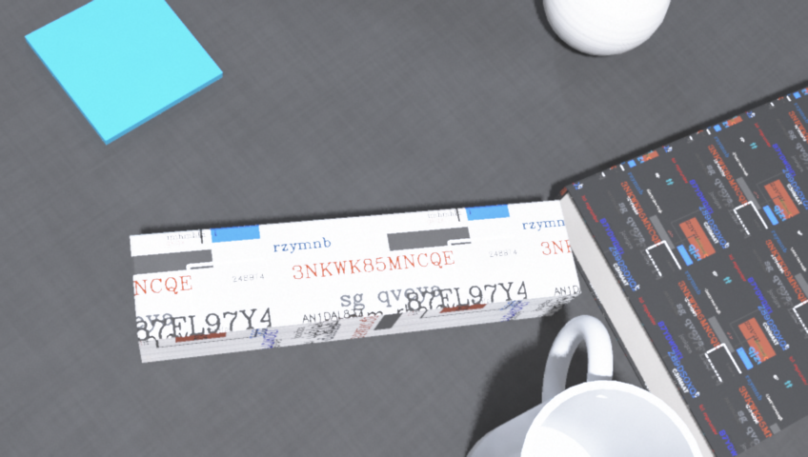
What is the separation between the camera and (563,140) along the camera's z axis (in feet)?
1.679

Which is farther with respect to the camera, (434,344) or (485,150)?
(485,150)

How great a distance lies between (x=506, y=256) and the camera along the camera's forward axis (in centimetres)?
43.6

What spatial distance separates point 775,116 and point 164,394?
34.0cm

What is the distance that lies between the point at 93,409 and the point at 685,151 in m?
0.309

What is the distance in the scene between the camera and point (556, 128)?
51.4 cm

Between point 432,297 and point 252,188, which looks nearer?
point 432,297

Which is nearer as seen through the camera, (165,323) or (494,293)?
(165,323)

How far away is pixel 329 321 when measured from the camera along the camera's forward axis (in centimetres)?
41.0

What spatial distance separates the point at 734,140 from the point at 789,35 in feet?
0.379

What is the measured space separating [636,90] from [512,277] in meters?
0.161

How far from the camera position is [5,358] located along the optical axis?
0.414 meters

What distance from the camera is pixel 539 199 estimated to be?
49.6 centimetres

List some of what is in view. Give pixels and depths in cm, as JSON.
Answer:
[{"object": "mug", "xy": [590, 410], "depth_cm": 40.7}]

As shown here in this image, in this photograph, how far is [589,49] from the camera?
0.507m

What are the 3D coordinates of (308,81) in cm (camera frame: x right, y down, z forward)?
(-4.9, -7.5, 49.2)

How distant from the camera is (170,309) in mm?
395

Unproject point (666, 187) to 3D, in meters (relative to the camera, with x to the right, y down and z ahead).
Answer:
(0.131, -0.021, 0.479)
